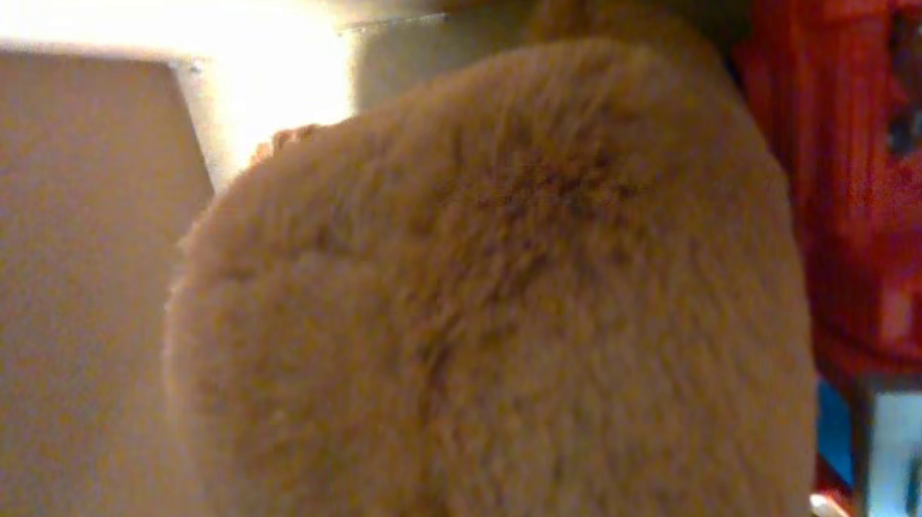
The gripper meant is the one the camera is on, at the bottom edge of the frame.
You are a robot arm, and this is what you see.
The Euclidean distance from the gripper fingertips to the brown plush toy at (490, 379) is 2 inches.
